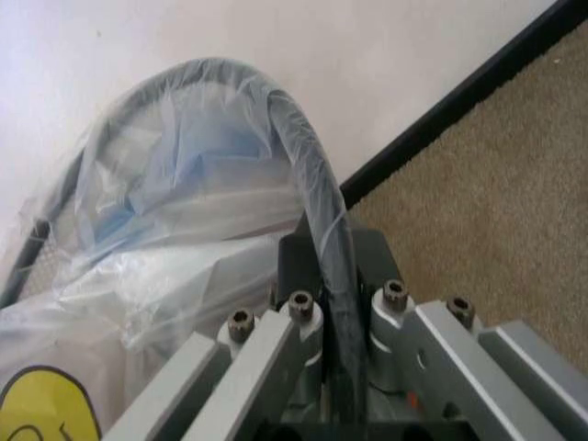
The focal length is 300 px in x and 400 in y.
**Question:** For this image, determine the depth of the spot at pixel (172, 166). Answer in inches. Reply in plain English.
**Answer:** The depth of the spot at pixel (172, 166) is 6 inches.

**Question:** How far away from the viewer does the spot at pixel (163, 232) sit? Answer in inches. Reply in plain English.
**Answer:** The camera is separated from the spot at pixel (163, 232) by 6 inches.

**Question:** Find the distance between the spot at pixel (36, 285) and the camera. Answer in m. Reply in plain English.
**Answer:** The spot at pixel (36, 285) lies at roughly 0.17 meters from the camera.

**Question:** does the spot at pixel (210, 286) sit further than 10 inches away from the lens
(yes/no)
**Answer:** No

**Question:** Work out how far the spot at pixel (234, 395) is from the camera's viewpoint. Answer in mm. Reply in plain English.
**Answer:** The spot at pixel (234, 395) sits 60 millimeters from the camera.

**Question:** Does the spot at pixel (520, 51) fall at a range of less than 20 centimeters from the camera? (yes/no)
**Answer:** No

